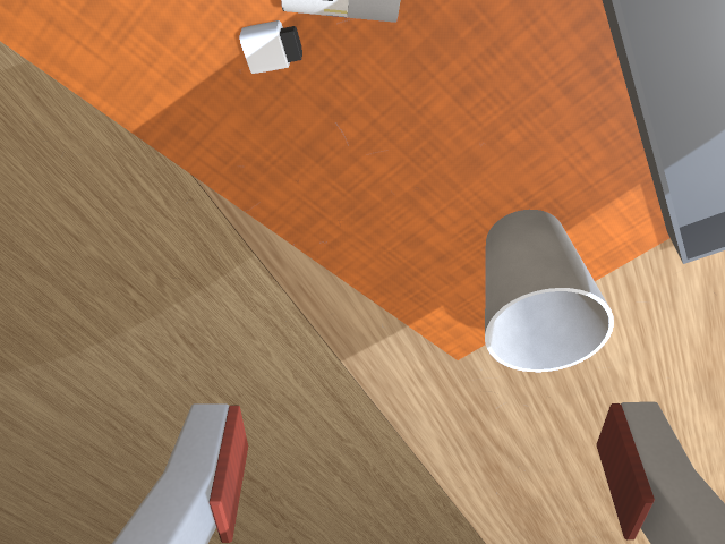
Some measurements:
How far away from the viewer does point column 256, row 466 sit?
a) 4282 mm b) 2040 mm

b) 2040 mm

Quick one: depth of the cup @ column 546, row 319?
a) 228 mm b) 480 mm

b) 480 mm

need distance point column 303, row 172 to the cup @ column 546, row 319
a) 291 mm b) 203 mm c) 142 mm

b) 203 mm

Please estimate how far the plug @ column 270, row 47 lies from point column 195, row 75.
a) 186 mm b) 86 mm c) 59 mm d) 127 mm

c) 59 mm

How much distance separates the camera from point column 195, row 75?
a) 845 mm b) 1756 mm c) 406 mm

c) 406 mm

